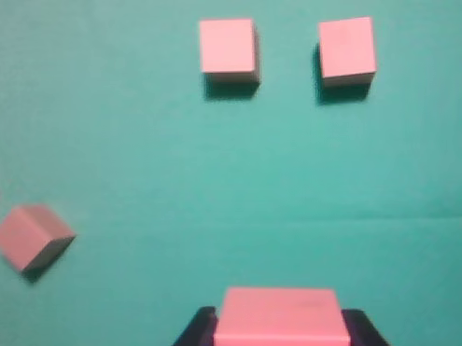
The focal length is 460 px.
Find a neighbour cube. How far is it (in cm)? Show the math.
Position in the image: (32, 235)
Edge pixels: (9, 214), (53, 258)
Apparent span = √((53 − 9)² + (258 − 214)²) = 62 px
True span ≈ 4.0 cm
Depth = focal length × true span ÷ apparent span = 460 × 4.0 ÷ 62 = 29.7 cm
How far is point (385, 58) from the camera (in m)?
0.28
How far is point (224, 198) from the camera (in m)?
0.29
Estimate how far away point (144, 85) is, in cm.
29.5
